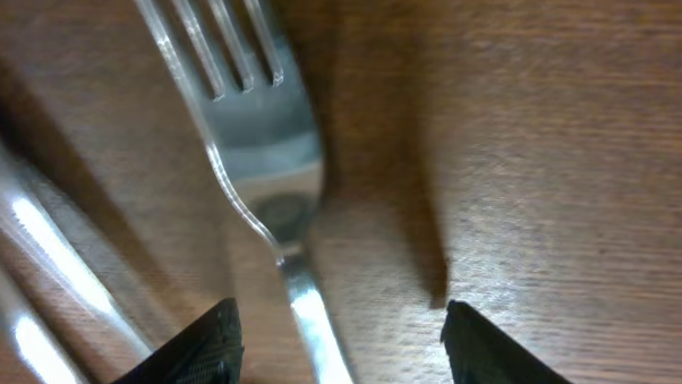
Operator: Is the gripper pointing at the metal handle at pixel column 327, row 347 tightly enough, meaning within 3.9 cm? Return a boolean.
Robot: true
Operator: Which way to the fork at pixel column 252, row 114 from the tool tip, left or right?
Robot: I'm going with left.
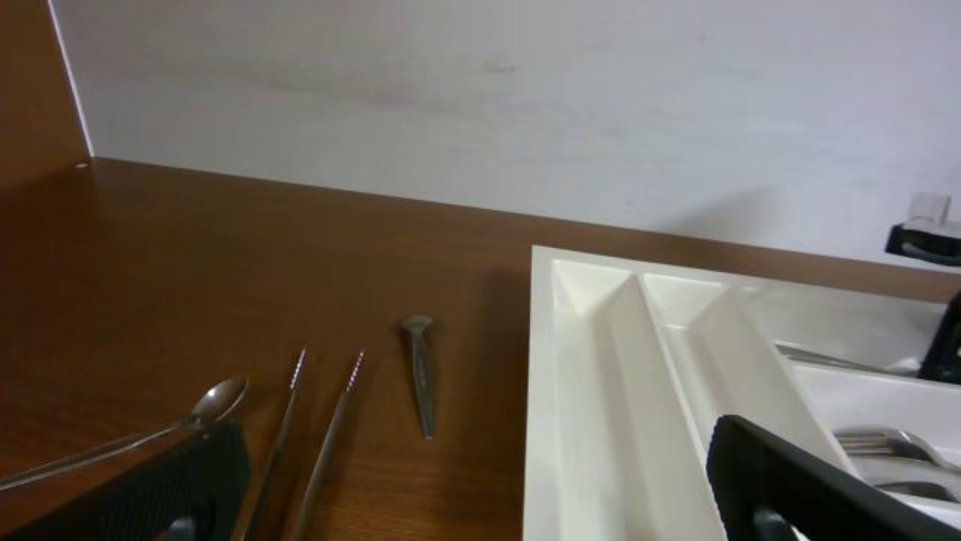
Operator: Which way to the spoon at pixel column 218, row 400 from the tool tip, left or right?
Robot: I'm going with left.
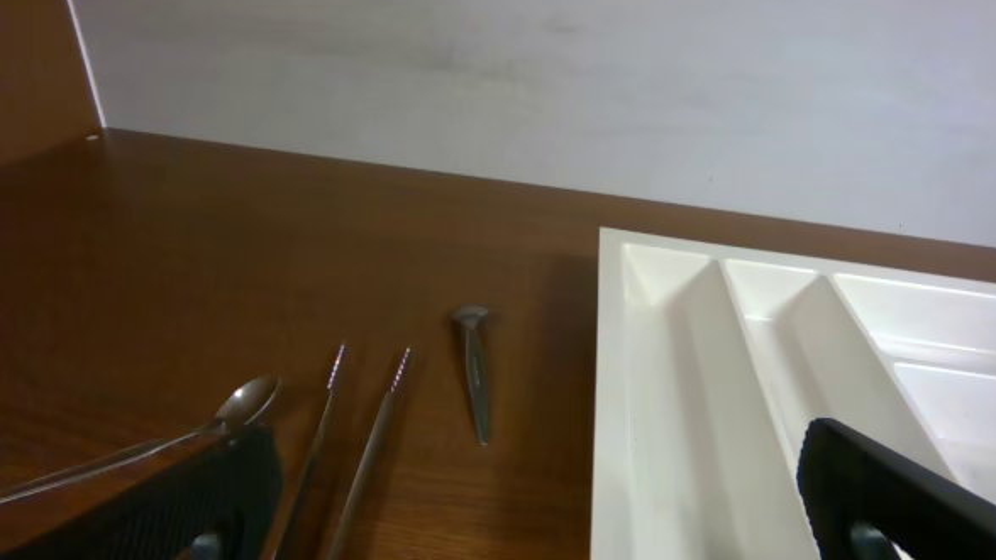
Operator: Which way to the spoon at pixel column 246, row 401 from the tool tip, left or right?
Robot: I'm going with left.
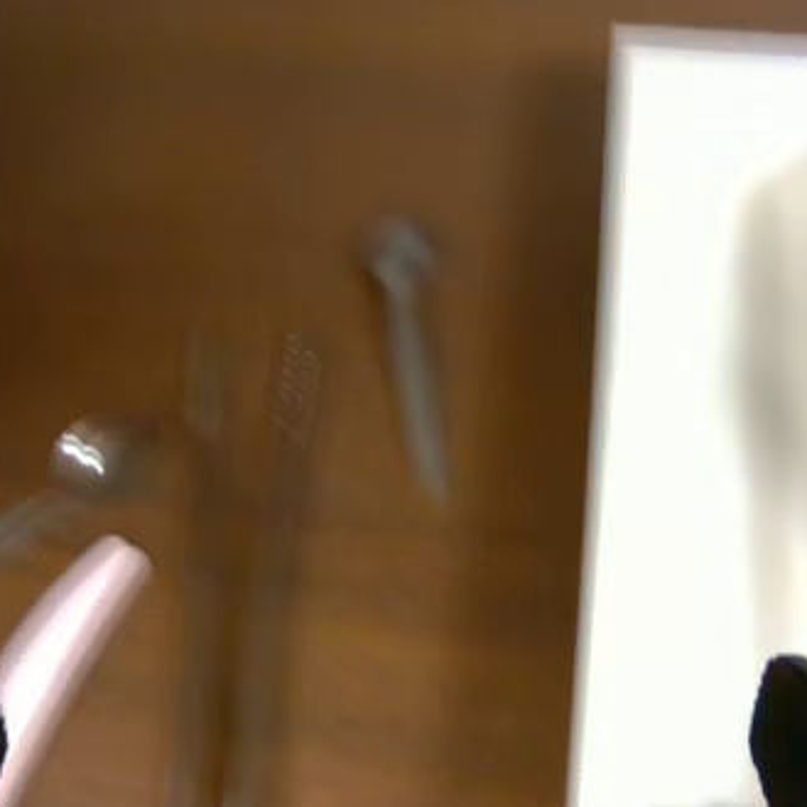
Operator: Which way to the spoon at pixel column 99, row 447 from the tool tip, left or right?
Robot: I'm going with left.
